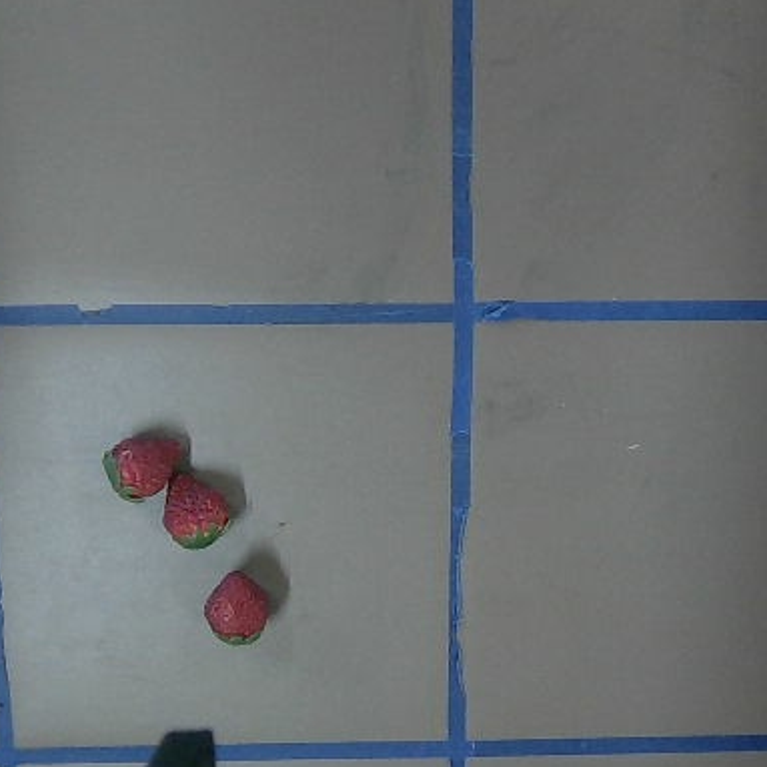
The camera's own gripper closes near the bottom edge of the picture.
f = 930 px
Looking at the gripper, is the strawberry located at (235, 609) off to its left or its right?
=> left
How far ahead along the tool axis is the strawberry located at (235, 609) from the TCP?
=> 29.2 cm
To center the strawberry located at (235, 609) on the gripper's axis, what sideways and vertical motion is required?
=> 10.8 cm to the left and 7.1 cm down
